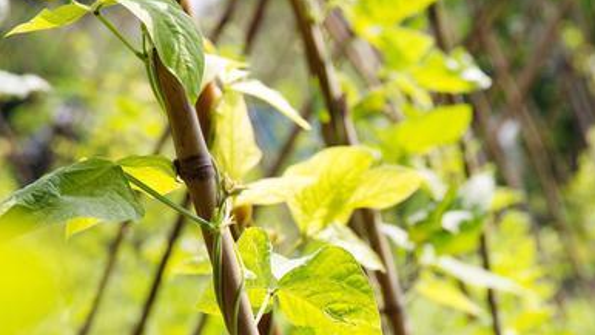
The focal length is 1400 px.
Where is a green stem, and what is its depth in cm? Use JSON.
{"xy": [173, 204], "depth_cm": 85.1}
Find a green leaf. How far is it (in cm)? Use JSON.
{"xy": [65, 199], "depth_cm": 80.0}
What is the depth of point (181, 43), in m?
0.801
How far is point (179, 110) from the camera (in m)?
0.867
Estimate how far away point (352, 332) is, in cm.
92.0
